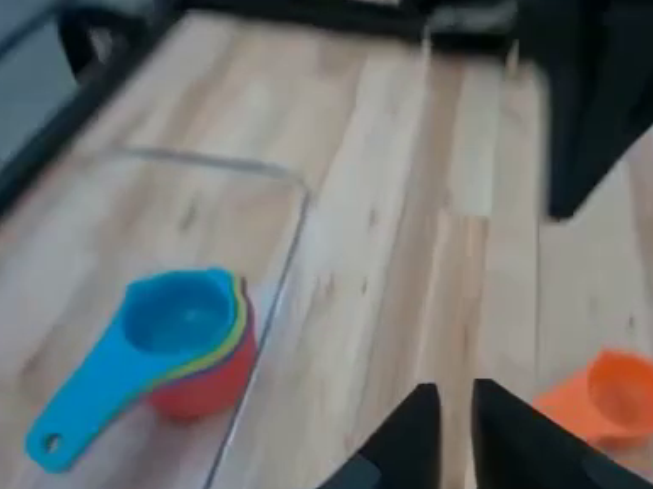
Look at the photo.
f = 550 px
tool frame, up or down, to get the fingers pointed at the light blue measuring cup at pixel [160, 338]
down
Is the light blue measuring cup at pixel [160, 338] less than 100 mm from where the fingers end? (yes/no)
no
